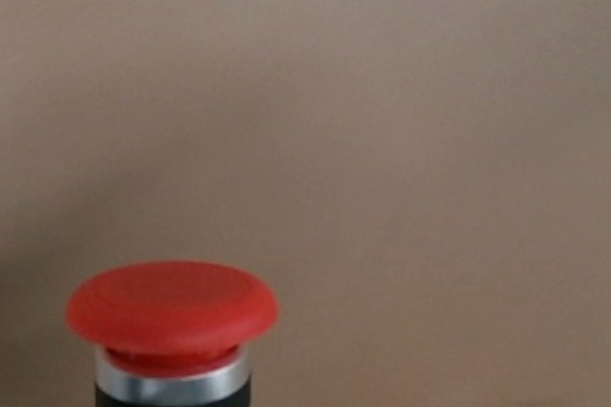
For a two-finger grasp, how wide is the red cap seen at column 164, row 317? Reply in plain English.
3.7 cm wide.

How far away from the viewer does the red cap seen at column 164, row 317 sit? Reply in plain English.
Its depth is about 12.4 cm.

